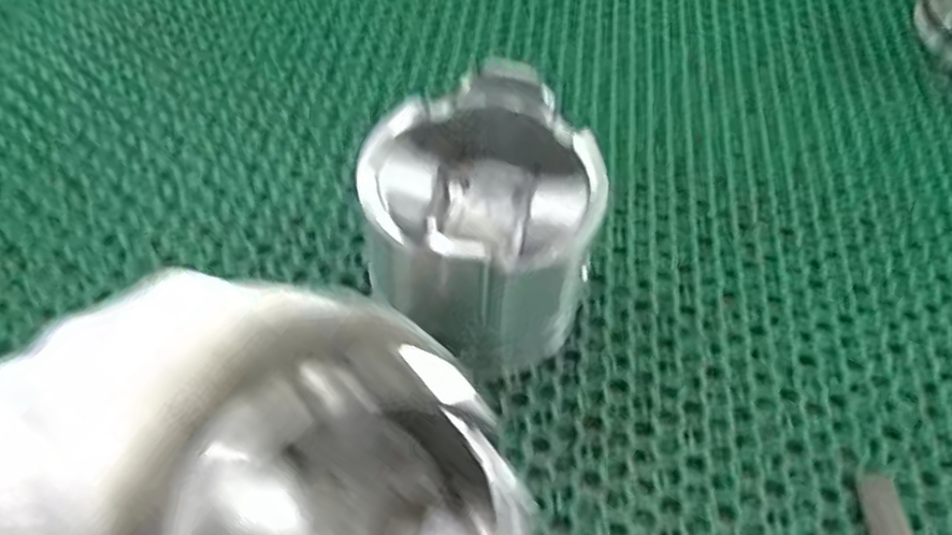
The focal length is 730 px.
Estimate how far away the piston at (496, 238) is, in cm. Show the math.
Edges: (488, 60), (488, 380)
True size ≈ 12.9 cm
Size in pixels = 380 - 60 = 320 px
Distance from the camera = focal length · true size / size in pixels = 730 · 12.9 / 320 = 29.4 cm
